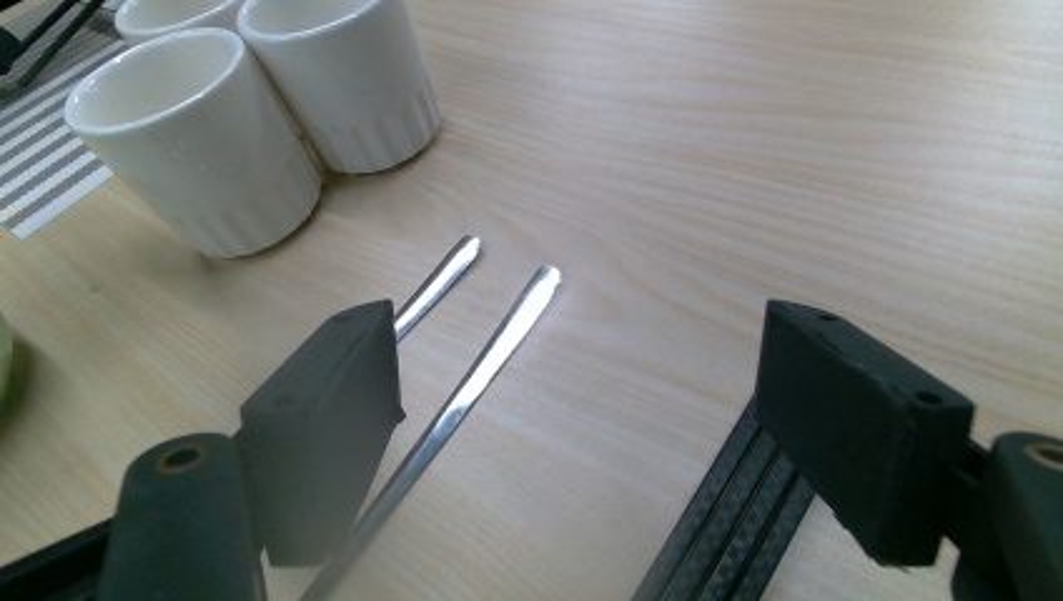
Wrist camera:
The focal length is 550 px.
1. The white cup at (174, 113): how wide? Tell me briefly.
It measures about 6.1 centimetres.
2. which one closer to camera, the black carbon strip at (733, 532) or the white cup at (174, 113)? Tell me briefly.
The black carbon strip sits closer.
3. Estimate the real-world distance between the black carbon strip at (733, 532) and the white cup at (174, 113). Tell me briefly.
My estimate is 20.5 centimetres.
